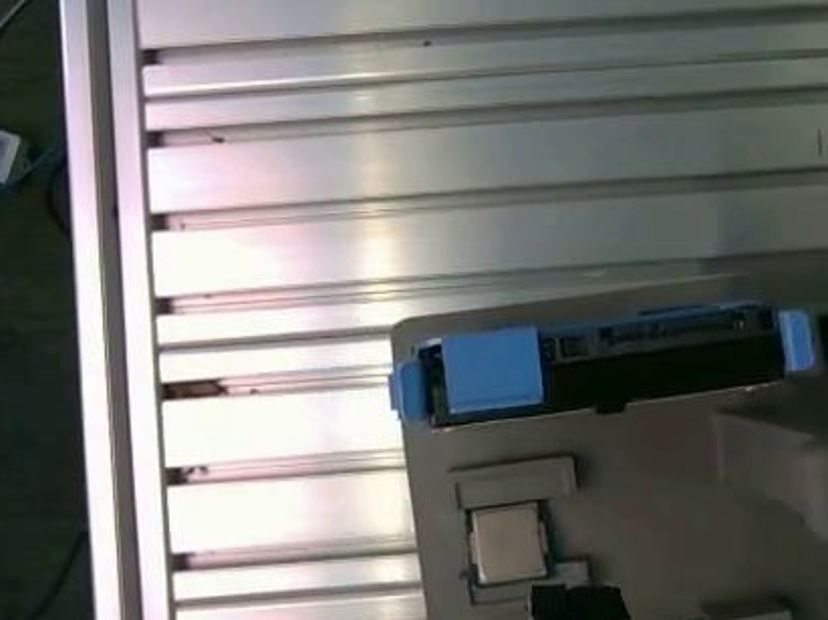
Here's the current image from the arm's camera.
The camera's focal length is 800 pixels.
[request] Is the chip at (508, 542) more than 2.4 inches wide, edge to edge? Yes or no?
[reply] No
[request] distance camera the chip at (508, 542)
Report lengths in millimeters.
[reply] Approx. 357 millimeters
